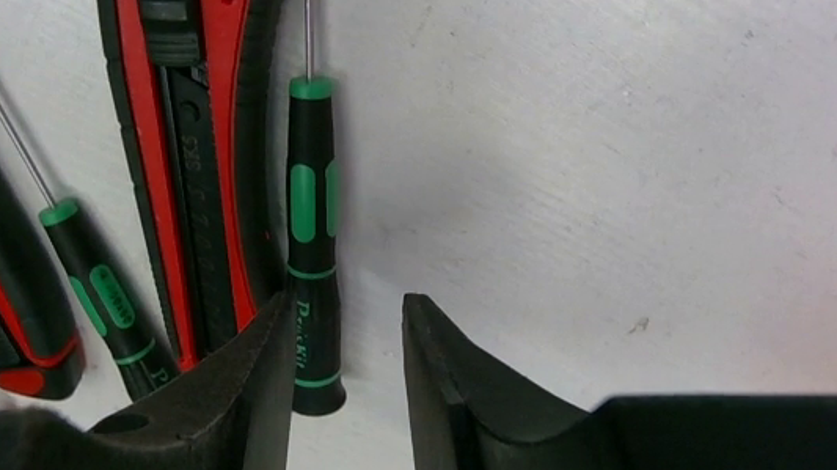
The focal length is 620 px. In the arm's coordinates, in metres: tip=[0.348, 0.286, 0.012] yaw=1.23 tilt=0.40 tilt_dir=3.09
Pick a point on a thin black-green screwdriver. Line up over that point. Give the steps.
Thin black-green screwdriver: at (313, 184)
Going straight down, the gripper lands at: (357, 256)
Offset right in the image ~ -0.010 m
Offset up in the image ~ 0.026 m
Image right, in the arm's axes = (cos(yaw), sin(yaw)) = (cos(1.23), sin(1.23)) = (0.334, 0.942)
Image up, in the arm's axes = (-sin(yaw), cos(yaw)) = (-0.942, 0.334)
Move = offset right * image right + offset up * image up = -0.010 * (0.334, 0.942) + 0.026 * (-0.942, 0.334) = (-0.028, -0.001) m
Goal = tip + move = (0.348, 0.286) + (-0.028, -0.001) = (0.320, 0.285) m
Length of the move = sqrt((-0.028)**2 + (-0.001)**2) = 0.028 m
Already lined up (within 0.02 m)? 0.028 >= 0.02, so no
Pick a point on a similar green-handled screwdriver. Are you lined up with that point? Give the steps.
Similar green-handled screwdriver: at (146, 365)
Going straight down, the gripper lands at: (357, 256)
Offset right in the image ~ -0.064 m
Offset up in the image ~ -0.036 m
Image right, in the arm's axes = (cos(yaw), sin(yaw)) = (cos(1.23), sin(1.23)) = (0.334, 0.942)
Image up, in the arm's axes = (-sin(yaw), cos(yaw)) = (-0.942, 0.334)
Move = offset right * image right + offset up * image up = -0.064 * (0.334, 0.942) + (-0.036) * (-0.942, 0.334) = (0.013, -0.072) m
Goal = tip + move = (0.348, 0.286) + (0.013, -0.072) = (0.361, 0.214) m
Length of the move = sqrt(0.013**2 + (-0.072)**2) = 0.073 m
Lined up (within 0.02 m)? 0.073 >= 0.02, so no
